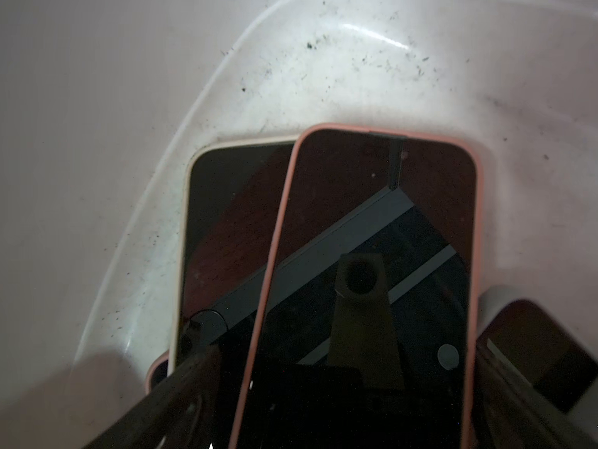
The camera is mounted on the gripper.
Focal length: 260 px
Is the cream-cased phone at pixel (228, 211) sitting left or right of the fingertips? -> left
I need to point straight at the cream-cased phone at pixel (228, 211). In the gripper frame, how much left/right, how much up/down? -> left by 5.0 centimeters and up by 3.7 centimeters
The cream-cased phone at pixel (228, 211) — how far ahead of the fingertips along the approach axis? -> approximately 4.4 centimeters
